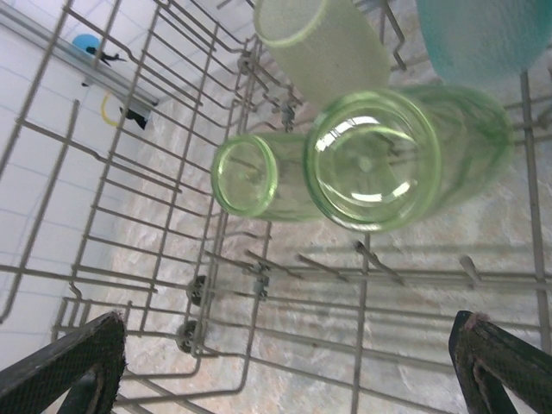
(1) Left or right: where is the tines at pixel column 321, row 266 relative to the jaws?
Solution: right
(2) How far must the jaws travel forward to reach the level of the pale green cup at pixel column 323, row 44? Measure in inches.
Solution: 7.2 in
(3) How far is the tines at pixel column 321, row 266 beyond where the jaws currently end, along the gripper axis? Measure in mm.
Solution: 193 mm
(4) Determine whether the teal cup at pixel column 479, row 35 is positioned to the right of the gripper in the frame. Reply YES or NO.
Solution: YES
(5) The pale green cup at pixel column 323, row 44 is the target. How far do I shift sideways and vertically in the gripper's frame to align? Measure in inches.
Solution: 1.0 in right; 2.9 in up
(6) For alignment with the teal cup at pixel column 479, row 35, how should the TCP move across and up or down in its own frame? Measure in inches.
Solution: 4.3 in right; 3.1 in up
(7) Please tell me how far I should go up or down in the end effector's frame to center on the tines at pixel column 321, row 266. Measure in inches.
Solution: 4.6 in down
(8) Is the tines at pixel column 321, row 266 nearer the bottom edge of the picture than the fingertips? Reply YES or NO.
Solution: NO
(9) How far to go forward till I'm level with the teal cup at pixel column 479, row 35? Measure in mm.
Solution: 143 mm
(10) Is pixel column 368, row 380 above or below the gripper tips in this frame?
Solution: below
